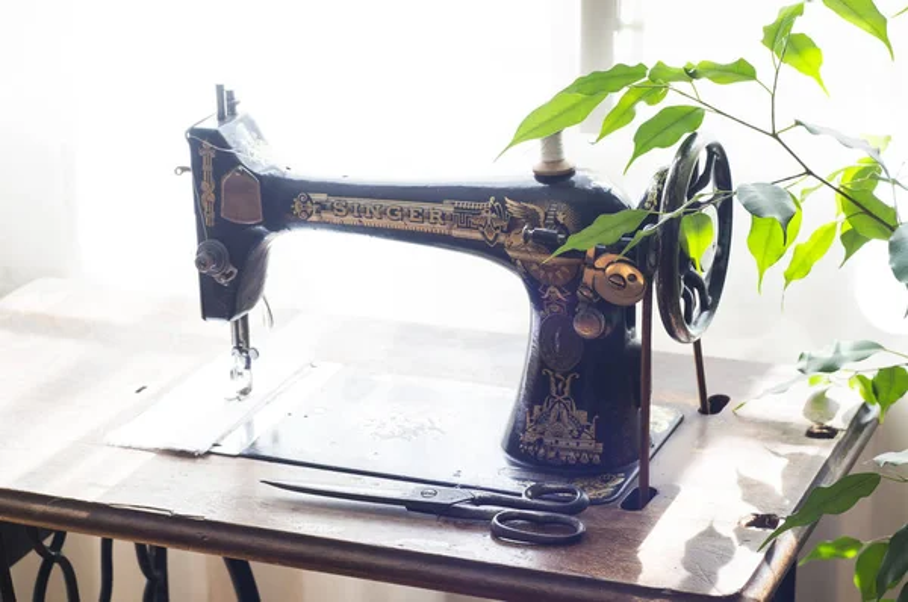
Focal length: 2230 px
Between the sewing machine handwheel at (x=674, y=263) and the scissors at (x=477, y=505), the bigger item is the scissors.
